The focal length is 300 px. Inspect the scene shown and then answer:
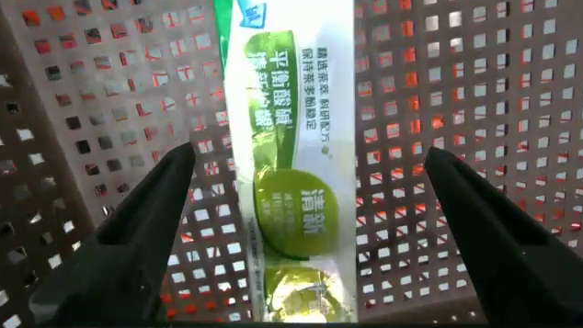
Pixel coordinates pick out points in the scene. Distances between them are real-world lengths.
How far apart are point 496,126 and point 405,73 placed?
59 millimetres

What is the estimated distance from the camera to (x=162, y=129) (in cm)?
14.6

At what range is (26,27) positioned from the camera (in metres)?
0.130

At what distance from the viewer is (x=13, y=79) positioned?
130 mm

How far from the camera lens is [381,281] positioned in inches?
6.94

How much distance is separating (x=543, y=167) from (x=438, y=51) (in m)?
0.092

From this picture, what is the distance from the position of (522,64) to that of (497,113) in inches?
1.00

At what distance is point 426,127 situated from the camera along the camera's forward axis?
6.10 inches

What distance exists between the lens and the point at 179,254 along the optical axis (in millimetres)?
167

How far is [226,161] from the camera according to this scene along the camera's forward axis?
0.494 feet

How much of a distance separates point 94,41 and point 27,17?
28 mm

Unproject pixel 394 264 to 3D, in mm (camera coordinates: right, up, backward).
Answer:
(60, -59, -175)

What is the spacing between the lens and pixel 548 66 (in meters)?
0.149

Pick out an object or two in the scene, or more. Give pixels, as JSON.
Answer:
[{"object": "box", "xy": [297, 173]}]

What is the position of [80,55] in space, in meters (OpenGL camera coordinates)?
(-0.095, 0.049, -0.134)
